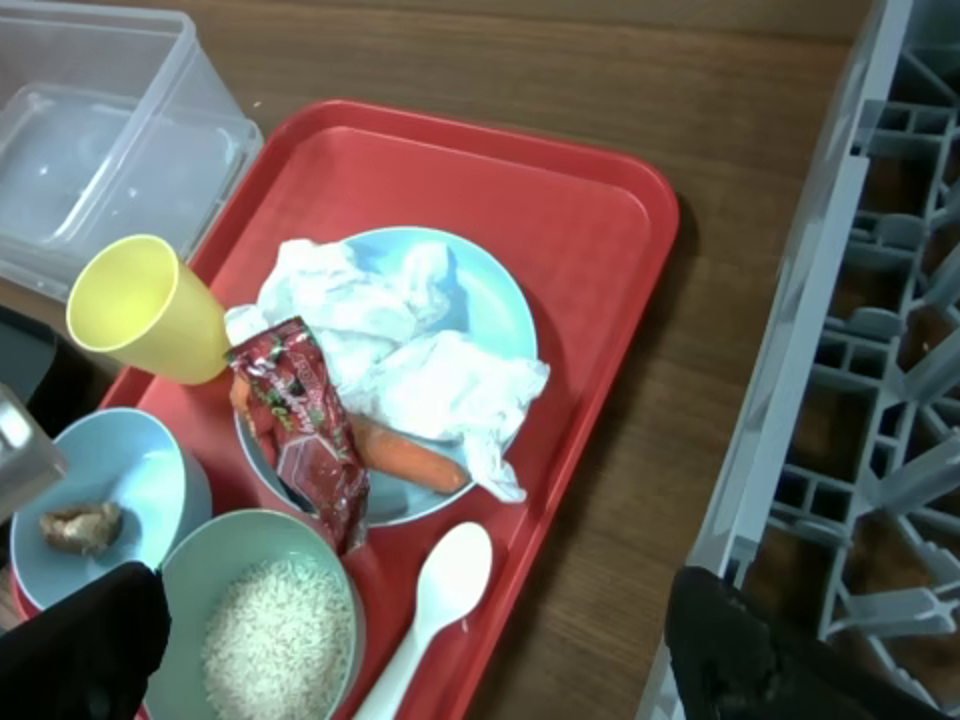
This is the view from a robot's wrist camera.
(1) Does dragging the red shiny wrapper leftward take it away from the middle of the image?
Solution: Yes.
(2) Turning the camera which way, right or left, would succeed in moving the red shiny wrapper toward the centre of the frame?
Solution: Left.
